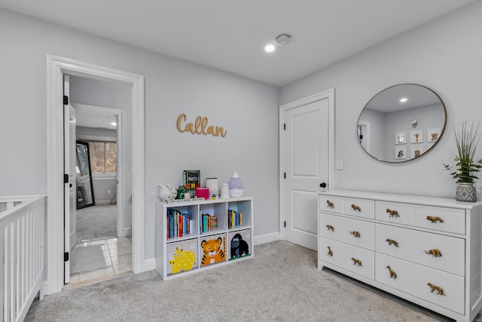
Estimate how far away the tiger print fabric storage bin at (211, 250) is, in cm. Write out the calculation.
Edges: (224, 237), (201, 265)
Actual size ~ 40.5 cm
Apparent size = sqrt((224 - 201)**2 + (265 - 237)**2) = 36 px
Focal length ~ 240 px
Distance = focal length * actual size / apparent size = 240 * 40.5 / 36 = 270.0 cm
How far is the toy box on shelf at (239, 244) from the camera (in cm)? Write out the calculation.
Edges: (238, 230), (238, 258)
Actual size ~ 33.4 cm
Apparent size = 258 - 230 = 28 px
Distance = focal length * actual size / apparent size = 240 * 33.4 / 28 = 286.3 cm
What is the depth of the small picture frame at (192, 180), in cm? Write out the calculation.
Edges: (191, 169), (191, 189)
Actual size ~ 22.1 cm
Apparent size = 189 - 169 = 20 px
Distance = focal length * actual size / apparent size = 240 * 22.1 / 20 = 265.2 cm
